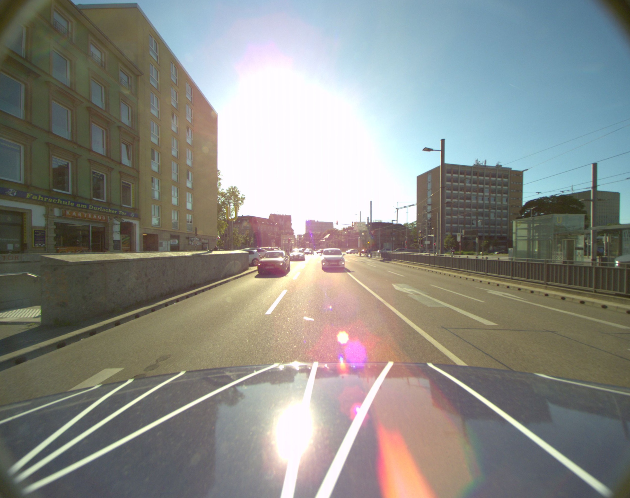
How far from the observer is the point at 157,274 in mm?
6666

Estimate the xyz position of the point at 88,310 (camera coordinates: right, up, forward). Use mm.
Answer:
(-4786, -1231, 4648)

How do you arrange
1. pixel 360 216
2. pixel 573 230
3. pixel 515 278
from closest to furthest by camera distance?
pixel 515 278
pixel 573 230
pixel 360 216

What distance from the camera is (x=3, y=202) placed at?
445 inches

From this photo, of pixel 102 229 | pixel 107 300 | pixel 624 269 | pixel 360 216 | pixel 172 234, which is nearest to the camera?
pixel 107 300

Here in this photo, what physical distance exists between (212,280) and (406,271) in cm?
1348

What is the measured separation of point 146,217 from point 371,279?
2111cm

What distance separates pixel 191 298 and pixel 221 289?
1884 mm

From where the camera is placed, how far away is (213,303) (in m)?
7.01

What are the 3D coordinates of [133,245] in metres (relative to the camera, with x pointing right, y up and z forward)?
(-15.97, 0.50, 19.32)

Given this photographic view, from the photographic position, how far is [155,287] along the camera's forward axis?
6.60m

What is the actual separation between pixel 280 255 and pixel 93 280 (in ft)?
35.3

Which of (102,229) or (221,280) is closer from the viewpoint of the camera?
(221,280)

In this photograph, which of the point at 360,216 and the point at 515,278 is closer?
the point at 515,278

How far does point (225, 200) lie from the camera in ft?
167

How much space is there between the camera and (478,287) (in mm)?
10232

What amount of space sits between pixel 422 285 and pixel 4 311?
13.4m

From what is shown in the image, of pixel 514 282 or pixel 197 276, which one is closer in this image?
pixel 197 276

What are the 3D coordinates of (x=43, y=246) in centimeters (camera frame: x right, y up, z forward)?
(-1595, 31, 1296)

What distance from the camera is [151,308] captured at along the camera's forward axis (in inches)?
239

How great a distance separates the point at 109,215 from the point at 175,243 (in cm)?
838

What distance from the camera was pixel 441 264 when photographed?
15099 millimetres

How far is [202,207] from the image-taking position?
30415 mm
